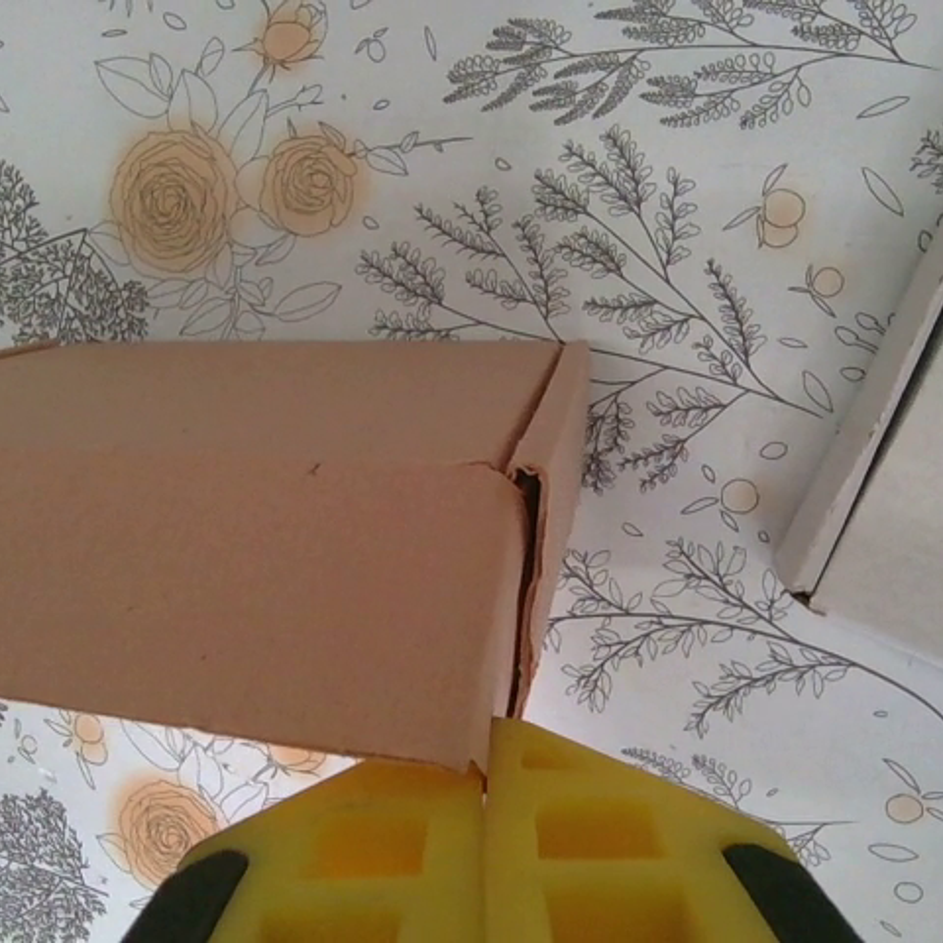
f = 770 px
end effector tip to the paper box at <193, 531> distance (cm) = 4.5
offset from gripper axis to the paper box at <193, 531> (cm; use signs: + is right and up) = [-3.5, 2.5]
